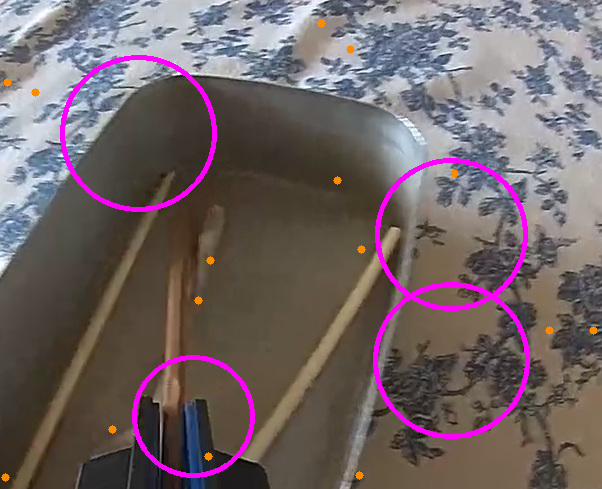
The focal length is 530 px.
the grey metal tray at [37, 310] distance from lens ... 16.9 cm
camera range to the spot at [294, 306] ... 20.8 cm
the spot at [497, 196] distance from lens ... 25.2 cm
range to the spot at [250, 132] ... 22.8 cm
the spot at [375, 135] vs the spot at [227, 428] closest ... The spot at [227, 428]
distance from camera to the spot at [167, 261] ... 21.8 cm
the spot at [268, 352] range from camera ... 19.5 cm
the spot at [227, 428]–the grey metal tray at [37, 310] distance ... 8.1 cm
